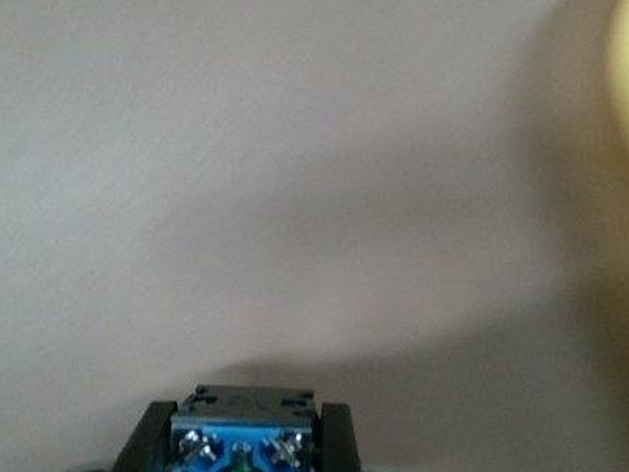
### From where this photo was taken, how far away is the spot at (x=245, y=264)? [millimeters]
around 188 mm

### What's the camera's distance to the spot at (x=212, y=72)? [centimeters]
around 18.4 cm

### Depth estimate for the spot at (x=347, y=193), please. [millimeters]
around 186 mm

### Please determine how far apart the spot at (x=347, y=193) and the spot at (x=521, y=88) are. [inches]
around 2.4 in

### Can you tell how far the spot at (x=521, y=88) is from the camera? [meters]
around 0.182 m

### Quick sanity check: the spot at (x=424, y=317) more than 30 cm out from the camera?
no

